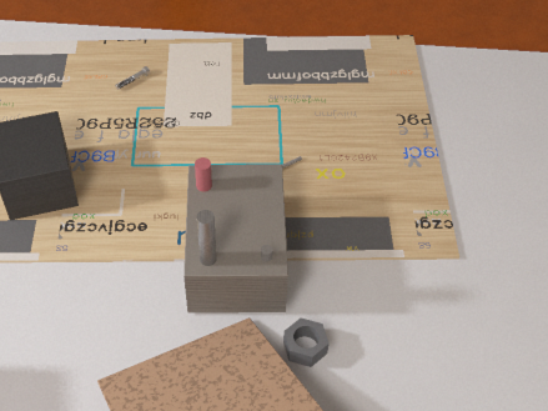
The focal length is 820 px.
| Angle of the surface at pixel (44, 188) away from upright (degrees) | 0° |
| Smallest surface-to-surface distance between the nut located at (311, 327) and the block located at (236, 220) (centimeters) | 1.4 cm |
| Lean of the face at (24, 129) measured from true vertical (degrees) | 90° |
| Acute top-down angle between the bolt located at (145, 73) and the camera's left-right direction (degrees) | 42° |
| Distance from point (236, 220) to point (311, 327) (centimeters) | 8.5 cm |
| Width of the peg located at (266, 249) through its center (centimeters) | 0.7 cm |
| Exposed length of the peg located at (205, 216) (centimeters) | 4.3 cm |
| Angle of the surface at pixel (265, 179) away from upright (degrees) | 90° |
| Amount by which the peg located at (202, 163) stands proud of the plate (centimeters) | 2.2 cm |
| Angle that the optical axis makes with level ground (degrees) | 50° |
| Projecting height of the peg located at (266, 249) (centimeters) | 0.8 cm |
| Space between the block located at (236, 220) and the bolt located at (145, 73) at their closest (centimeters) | 13.9 cm |
